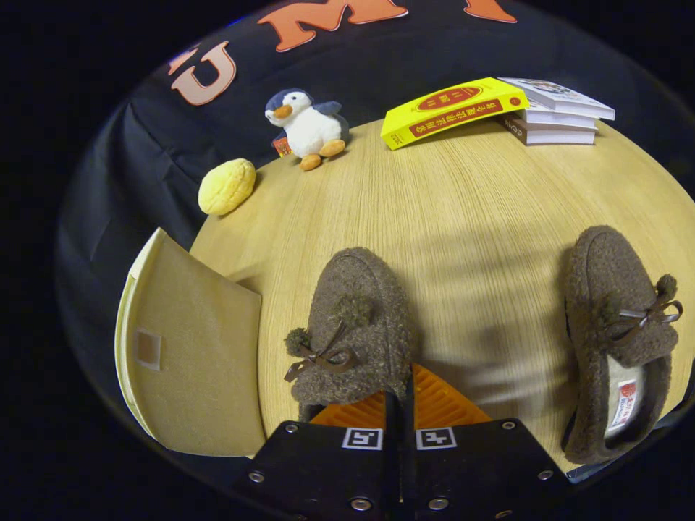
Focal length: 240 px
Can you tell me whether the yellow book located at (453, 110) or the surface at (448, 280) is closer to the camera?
surface at (448, 280)

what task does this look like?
picking up or arranging slippers

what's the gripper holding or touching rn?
a fuzzy brown slipper

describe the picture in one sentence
A wrist-camera view of a gripper with orange fingers at a brown slipper on a wood-grain table, with a second slipper, a plush penguin, a yellow lumpy object, some books and a beige box-like item around it.

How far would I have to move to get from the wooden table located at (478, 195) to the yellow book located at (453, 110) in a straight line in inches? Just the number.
7.5

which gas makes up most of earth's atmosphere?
nitrogen

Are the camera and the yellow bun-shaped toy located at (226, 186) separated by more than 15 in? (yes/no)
Yes

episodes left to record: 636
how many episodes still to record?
636 episodes

